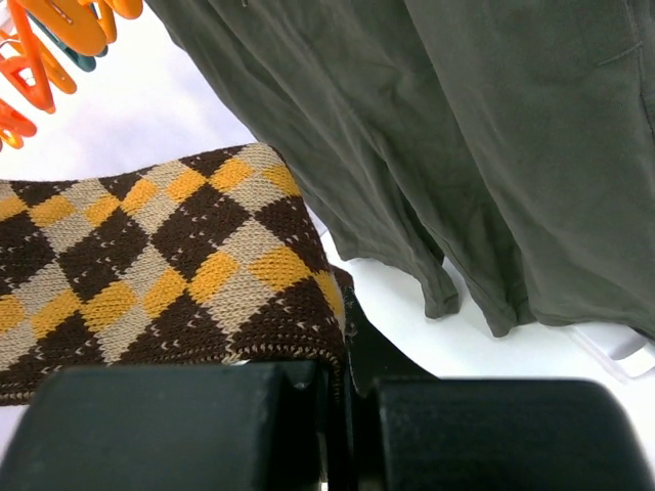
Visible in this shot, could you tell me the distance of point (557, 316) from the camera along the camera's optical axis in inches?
13.02

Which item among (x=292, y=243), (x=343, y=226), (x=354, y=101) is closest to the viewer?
(x=292, y=243)

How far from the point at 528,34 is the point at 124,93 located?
547 millimetres

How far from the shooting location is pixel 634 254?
0.714 ft

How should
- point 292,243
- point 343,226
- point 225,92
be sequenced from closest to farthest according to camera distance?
point 292,243
point 225,92
point 343,226

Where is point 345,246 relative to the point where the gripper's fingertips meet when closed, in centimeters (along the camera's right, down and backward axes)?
(1.7, -1.9, -40.8)

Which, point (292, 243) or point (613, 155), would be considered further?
point (613, 155)

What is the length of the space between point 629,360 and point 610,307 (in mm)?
51

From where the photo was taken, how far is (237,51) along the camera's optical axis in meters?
0.34

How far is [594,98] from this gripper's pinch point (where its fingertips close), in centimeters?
14.4

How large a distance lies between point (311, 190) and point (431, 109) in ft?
0.69

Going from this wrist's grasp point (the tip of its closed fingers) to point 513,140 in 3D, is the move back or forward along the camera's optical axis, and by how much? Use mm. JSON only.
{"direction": "forward", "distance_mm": 49}

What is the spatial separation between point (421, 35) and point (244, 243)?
157mm

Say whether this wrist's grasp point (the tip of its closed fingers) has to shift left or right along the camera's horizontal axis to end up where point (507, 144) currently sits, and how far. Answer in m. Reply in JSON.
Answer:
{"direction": "right", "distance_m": 0.088}

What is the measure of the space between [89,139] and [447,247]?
20.10 inches

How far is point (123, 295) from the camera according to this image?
91mm

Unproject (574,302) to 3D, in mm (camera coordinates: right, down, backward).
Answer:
(179, 41, -293)

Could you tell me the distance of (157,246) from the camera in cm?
9.9

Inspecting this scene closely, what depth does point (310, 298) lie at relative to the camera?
0.287ft

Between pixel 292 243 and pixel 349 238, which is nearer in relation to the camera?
pixel 292 243

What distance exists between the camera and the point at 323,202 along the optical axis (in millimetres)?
486

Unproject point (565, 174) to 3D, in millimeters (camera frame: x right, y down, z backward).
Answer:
(118, -36, -200)

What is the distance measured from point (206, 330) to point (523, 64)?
0.17 metres

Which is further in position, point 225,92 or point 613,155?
point 225,92

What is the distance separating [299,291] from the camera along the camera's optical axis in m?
0.09

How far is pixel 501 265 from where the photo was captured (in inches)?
13.98

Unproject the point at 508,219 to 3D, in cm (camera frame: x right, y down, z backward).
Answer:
(11.3, -1.7, -25.6)
